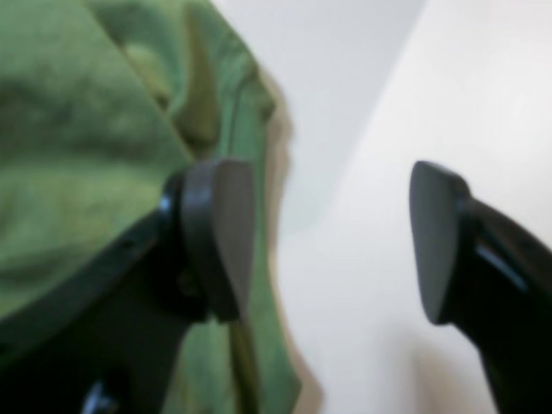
Query: Estimate how far from the lens point x=271, y=295 is. Report lengths in centimetres. Round it. Digits only.
Result: 20
Query: Depth of point x=405, y=293 from the viewer in centimetres? Round it. Digits only.
Result: 21
Query: Distance of point x=83, y=131 from the lens in centimetres? Round it. Digits only.
Result: 21
Query: Can you tell how far point x=128, y=128 is from the camera in centimetres? Round it. Digits only.
Result: 21
Query: quick q: point x=324, y=270 under 43 centimetres from the cam? Return a boolean.
Result: true
Query: Work out how far point x=423, y=370 is from the camera's viewpoint. Report lengths in centimetres. Round it. Digits only.
Result: 20
Query: Point x=188, y=14 — depth in centimetres? Round it. Digits only.
Result: 22
Query: Estimate the true distance between point x=324, y=270 and point x=271, y=295. Report lengths in centimetres. Round it. Digits only.
Result: 3
